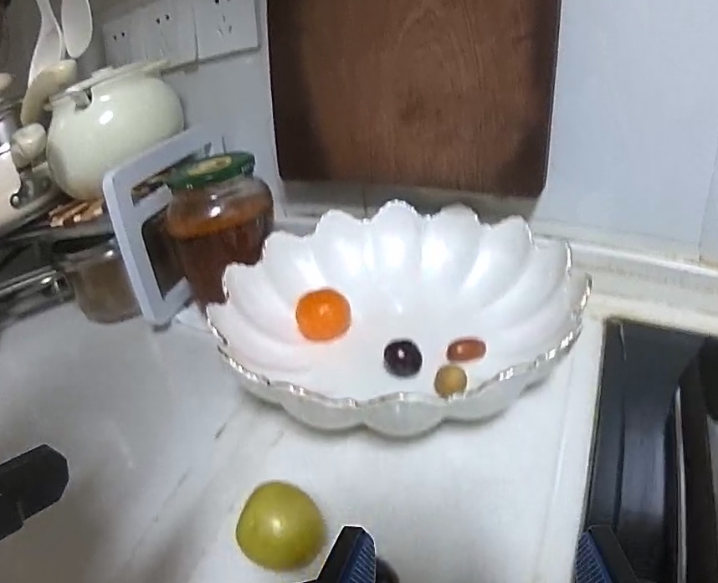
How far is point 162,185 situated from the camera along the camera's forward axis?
0.48 meters

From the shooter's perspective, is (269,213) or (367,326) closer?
(367,326)

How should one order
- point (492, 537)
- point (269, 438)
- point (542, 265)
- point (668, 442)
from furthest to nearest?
point (542, 265) → point (269, 438) → point (668, 442) → point (492, 537)

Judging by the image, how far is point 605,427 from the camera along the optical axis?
0.31 m

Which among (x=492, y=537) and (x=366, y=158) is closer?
(x=492, y=537)

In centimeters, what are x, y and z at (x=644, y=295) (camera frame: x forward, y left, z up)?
(43.8, -26.9, 0.4)

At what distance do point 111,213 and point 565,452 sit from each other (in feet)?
1.37

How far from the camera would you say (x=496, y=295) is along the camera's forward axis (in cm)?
44.3

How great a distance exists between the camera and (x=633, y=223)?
16.90 inches

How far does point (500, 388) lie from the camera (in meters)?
0.28

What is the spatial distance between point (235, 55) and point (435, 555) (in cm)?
52.0

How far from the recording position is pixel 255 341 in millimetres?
401

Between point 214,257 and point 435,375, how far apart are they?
22.8 cm

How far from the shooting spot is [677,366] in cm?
34.8

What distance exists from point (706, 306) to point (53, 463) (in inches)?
20.04

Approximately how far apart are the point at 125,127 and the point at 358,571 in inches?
19.57

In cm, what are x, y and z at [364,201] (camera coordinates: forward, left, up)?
(54.8, -0.3, 9.6)

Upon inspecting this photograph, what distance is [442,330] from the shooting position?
1.389 feet

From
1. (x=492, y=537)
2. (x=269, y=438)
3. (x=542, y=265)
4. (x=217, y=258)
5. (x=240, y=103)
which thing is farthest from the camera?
(x=240, y=103)

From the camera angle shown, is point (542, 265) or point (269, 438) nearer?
point (269, 438)

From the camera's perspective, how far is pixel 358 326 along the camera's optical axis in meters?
0.44

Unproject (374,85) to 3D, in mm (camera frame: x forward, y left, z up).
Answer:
(446, -6, 188)

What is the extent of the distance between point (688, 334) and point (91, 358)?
0.57 meters
